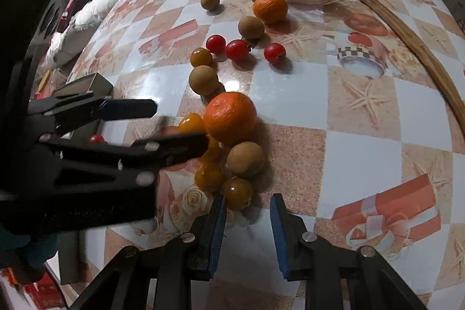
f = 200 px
[INFO] breadth of the longan: 2.6 cm
[INFO] camera depth of the longan: 12.2 cm
[INFO] sensor-to-mandarin distance: 12.2 cm
